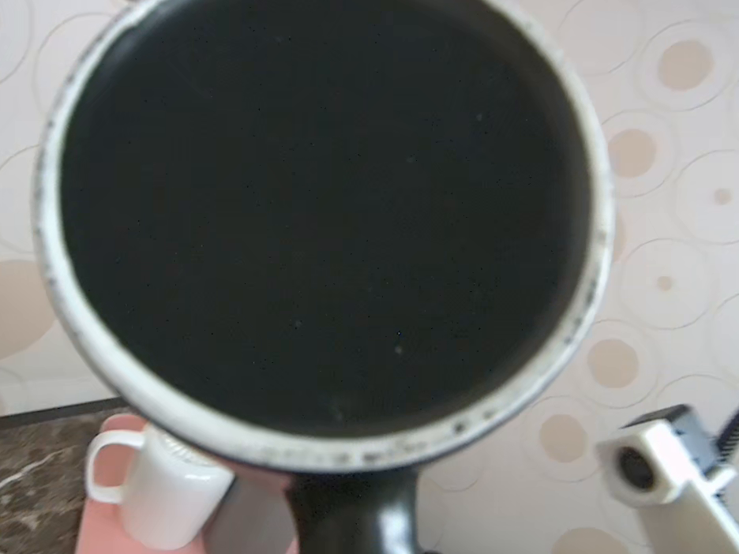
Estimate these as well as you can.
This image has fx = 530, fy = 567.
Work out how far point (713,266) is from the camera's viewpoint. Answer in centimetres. 63.2 centimetres from the camera.
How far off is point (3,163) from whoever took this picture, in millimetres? 433 millimetres from the camera.
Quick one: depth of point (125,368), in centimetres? Point (125,368) sits about 6.0 centimetres away.
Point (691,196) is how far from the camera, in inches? About 25.4 inches from the camera.
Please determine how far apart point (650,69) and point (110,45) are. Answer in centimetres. About 74.4 centimetres.
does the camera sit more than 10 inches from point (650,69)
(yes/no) Yes
